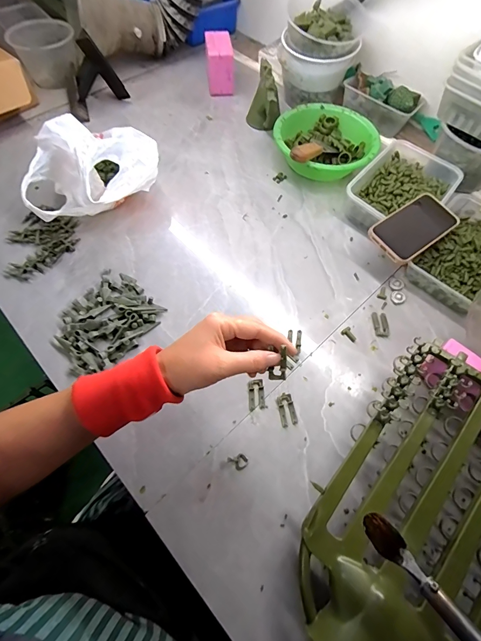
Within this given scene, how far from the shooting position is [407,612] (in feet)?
0.97

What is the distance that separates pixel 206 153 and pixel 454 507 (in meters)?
0.72

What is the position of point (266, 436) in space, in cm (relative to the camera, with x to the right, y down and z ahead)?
(3.3, 15.1, 42.1)

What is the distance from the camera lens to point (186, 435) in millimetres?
422

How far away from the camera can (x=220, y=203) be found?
2.033ft

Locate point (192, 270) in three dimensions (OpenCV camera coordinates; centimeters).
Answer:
(-8.0, -8.4, 54.4)

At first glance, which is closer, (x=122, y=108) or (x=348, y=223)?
(x=348, y=223)

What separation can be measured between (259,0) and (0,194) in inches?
34.49

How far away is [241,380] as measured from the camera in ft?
1.49

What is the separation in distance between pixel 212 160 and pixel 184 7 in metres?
0.40

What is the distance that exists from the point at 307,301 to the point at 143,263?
0.930 feet

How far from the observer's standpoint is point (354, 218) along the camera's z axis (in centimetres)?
60.6

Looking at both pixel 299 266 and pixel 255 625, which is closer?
pixel 255 625

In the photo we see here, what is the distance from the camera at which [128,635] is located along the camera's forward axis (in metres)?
0.31

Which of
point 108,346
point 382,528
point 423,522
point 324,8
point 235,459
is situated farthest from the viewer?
point 324,8

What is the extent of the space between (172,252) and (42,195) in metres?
0.30

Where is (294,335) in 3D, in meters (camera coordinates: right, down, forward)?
(0.082, 0.023, 0.491)

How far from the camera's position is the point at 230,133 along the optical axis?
28.69 inches

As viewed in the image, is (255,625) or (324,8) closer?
(255,625)

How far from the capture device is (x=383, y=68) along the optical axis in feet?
2.49

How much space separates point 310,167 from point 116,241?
1.234ft

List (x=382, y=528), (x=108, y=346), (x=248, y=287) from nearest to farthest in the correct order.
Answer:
(x=382, y=528) < (x=108, y=346) < (x=248, y=287)

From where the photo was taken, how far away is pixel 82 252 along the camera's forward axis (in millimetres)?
553
